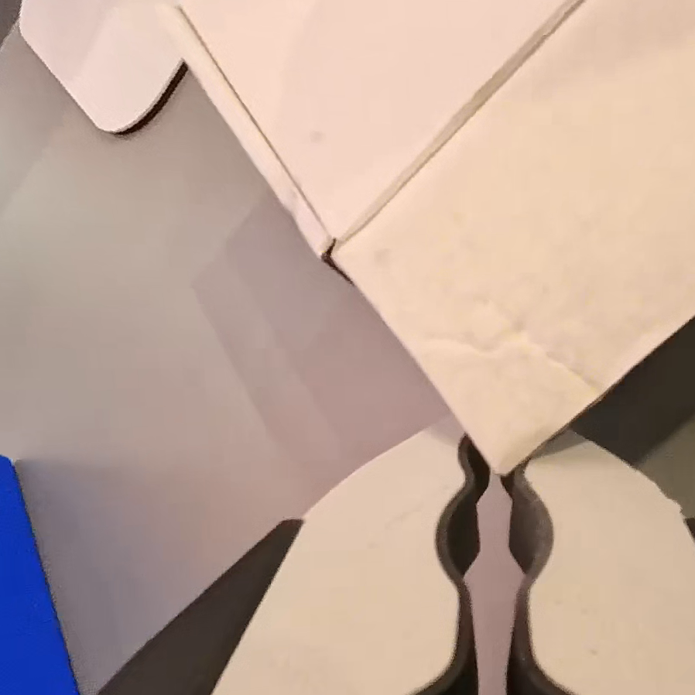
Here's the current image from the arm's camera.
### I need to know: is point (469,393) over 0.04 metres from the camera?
Yep

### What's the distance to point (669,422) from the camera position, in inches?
4.8 inches

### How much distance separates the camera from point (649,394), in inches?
5.0 inches

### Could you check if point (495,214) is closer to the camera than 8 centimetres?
Nope

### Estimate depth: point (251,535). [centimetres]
19.0 centimetres

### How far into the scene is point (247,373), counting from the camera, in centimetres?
21.5 centimetres

